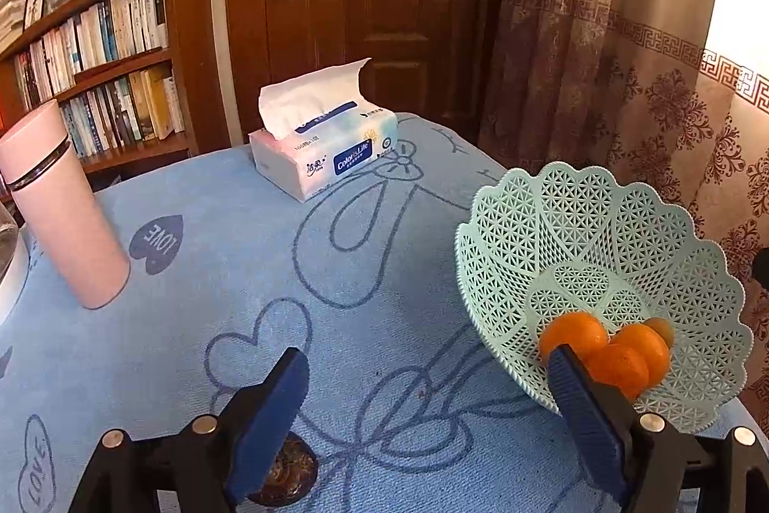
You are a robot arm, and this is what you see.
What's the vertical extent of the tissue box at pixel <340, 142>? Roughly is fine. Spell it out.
Five centimetres
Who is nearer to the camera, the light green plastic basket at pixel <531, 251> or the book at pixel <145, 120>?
The light green plastic basket
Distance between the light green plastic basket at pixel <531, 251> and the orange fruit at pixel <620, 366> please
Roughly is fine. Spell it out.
Twelve centimetres
